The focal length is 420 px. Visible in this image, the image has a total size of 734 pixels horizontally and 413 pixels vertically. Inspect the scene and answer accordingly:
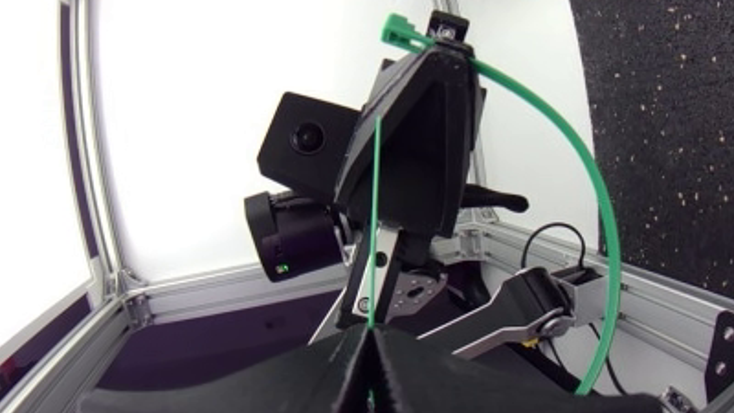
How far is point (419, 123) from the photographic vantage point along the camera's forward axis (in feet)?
0.445

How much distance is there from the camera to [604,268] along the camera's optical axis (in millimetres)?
468

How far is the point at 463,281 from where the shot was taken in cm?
96.4

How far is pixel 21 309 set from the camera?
0.430m

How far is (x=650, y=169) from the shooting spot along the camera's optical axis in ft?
1.288

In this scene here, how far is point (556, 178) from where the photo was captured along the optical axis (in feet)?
1.954

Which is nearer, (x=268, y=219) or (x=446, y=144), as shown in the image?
(x=446, y=144)

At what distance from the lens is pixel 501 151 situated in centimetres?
74.6

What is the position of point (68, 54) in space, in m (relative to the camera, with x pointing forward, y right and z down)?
(0.631, -0.590, -0.308)

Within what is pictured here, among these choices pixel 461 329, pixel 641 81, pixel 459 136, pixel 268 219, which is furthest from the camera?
pixel 461 329

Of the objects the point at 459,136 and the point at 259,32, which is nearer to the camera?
the point at 459,136

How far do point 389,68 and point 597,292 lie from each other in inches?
17.49

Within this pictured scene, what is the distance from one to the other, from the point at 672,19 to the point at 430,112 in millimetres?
376

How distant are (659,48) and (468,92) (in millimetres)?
382

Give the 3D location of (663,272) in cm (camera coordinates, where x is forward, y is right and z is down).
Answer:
(39.0, 34.3, 7.3)

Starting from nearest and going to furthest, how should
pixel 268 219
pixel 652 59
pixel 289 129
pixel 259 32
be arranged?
1. pixel 289 129
2. pixel 268 219
3. pixel 652 59
4. pixel 259 32

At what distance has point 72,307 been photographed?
582 mm

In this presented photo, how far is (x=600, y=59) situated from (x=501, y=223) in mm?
417

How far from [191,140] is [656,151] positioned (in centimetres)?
74.9

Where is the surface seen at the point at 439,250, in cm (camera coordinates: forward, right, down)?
(84.0, 14.8, 9.0)

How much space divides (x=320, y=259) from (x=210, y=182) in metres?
0.566

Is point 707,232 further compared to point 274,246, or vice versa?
point 707,232

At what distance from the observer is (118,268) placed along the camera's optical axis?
2.304 ft
